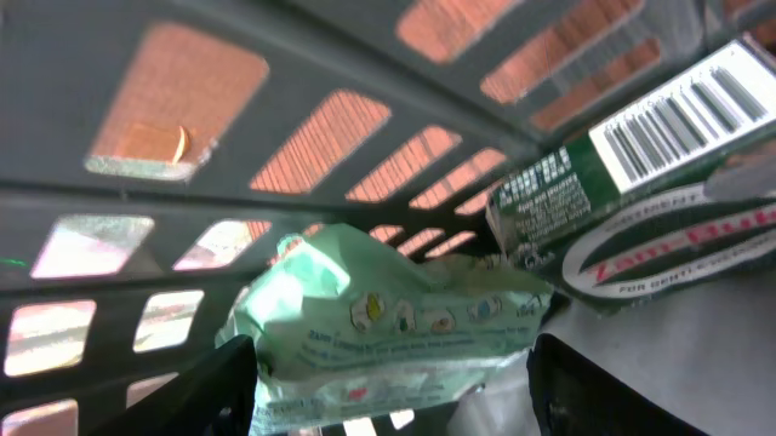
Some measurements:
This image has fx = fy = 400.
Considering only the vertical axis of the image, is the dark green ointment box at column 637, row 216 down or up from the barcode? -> down
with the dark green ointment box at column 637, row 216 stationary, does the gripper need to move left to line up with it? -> no
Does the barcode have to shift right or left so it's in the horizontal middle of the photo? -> left
